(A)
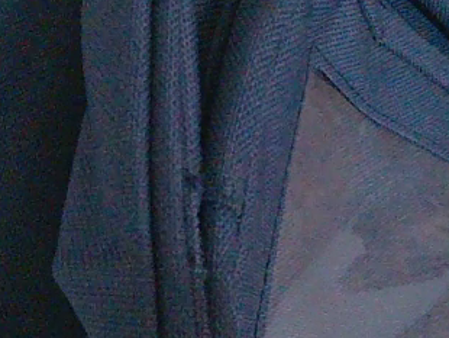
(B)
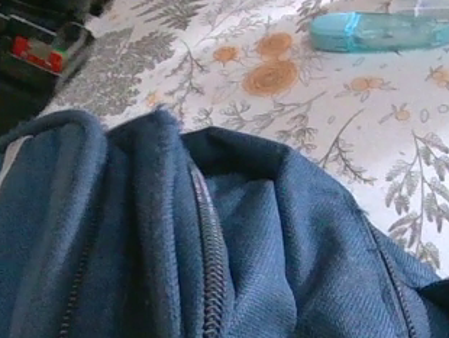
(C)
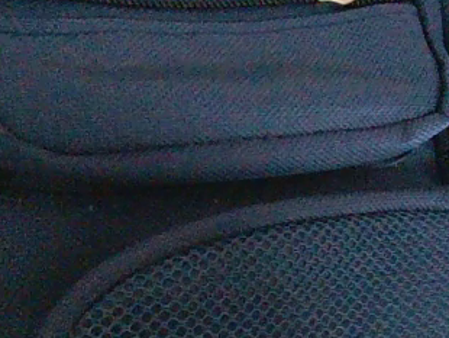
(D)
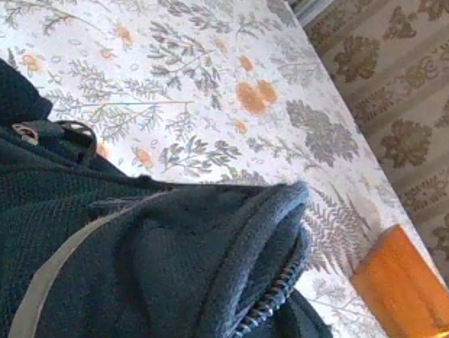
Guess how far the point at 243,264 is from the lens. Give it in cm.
8.8

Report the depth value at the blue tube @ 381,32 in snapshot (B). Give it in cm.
38.9

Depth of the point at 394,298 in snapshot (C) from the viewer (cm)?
12.0

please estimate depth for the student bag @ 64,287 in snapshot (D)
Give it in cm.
12.4

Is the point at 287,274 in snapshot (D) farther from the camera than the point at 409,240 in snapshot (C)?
Nope

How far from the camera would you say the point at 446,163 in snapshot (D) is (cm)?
75.6

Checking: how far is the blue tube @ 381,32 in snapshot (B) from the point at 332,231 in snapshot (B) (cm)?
26.7

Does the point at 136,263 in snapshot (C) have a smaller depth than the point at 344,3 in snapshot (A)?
Yep

